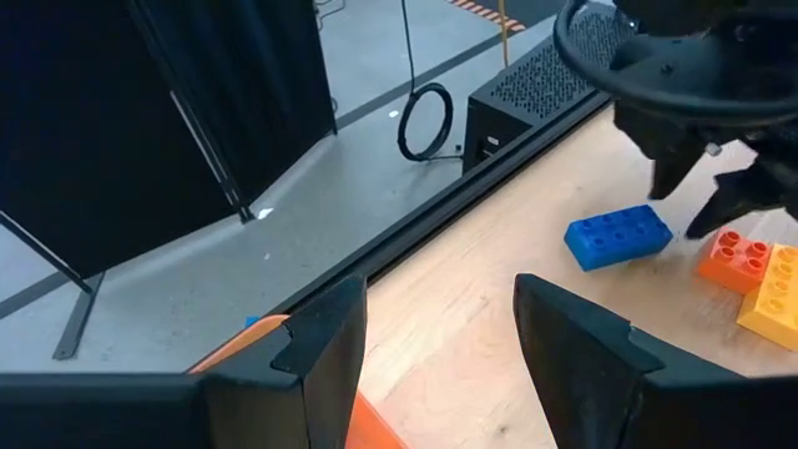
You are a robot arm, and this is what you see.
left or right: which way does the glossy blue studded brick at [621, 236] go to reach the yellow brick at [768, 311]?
right
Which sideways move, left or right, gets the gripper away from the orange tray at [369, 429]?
right
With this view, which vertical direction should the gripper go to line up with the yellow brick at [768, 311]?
down
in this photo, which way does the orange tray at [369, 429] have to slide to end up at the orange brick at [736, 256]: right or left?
right
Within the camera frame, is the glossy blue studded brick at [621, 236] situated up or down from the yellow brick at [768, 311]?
up
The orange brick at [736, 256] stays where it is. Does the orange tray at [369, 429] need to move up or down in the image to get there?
up
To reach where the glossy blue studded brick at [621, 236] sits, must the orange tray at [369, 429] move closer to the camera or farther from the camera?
farther
